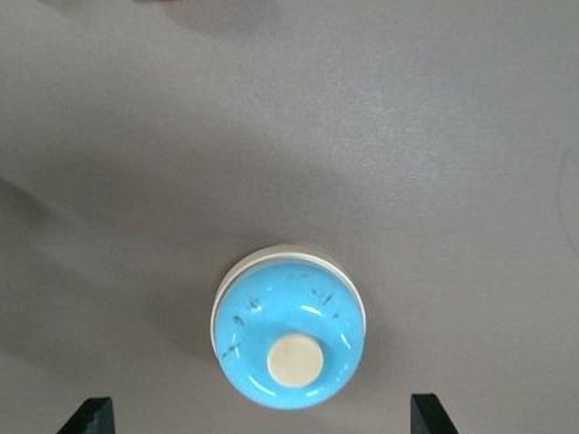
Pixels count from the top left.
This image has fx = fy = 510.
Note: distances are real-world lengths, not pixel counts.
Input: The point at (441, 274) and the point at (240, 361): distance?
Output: 94 millimetres
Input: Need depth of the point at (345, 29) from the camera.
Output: 199 millimetres
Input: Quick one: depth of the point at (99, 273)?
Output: 208 millimetres
